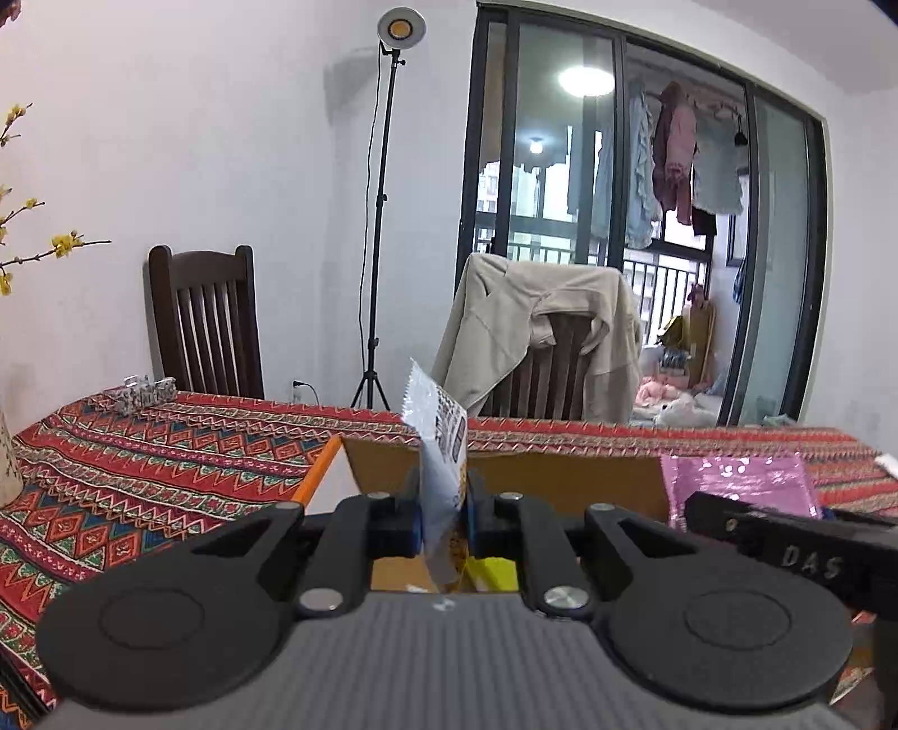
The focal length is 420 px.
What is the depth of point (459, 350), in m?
1.11
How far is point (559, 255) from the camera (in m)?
1.96
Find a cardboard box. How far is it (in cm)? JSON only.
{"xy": [351, 467], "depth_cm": 33.2}
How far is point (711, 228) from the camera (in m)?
3.15
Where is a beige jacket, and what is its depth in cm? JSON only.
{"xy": [506, 300], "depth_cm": 108.6}
